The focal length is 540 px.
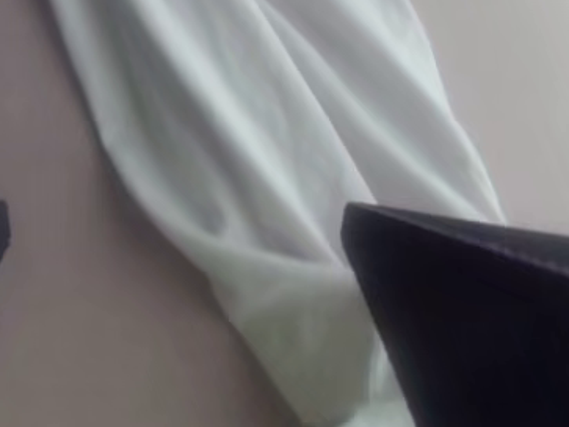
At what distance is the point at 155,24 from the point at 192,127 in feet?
0.174

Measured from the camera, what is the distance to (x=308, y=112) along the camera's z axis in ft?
0.861

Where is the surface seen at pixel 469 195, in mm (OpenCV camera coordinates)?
(100, -6, 282)

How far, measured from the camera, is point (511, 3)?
305 mm

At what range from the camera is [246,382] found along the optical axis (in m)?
0.273

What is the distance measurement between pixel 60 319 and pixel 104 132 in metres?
0.095

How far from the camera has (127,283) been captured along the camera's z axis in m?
0.253

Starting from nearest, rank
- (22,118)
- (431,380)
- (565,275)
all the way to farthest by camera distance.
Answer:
(565,275)
(431,380)
(22,118)

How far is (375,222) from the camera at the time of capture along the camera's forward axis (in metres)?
0.097

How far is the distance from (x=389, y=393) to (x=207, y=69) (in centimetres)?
18.9

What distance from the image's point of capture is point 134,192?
0.250 metres

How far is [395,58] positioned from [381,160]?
0.052 metres

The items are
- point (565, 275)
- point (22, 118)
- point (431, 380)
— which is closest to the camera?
point (565, 275)

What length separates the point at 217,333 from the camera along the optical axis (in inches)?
10.49

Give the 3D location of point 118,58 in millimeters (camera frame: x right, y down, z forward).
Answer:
(-80, -74, 243)

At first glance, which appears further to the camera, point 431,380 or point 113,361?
point 113,361

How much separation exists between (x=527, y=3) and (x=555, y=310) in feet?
1.031

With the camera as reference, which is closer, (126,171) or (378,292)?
(378,292)

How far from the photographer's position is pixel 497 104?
303 mm

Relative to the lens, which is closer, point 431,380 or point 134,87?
point 431,380

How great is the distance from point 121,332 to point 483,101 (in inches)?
9.26

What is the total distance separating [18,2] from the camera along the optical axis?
227 millimetres

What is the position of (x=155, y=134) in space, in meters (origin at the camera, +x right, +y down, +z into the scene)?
(-0.061, -0.037, 0.251)
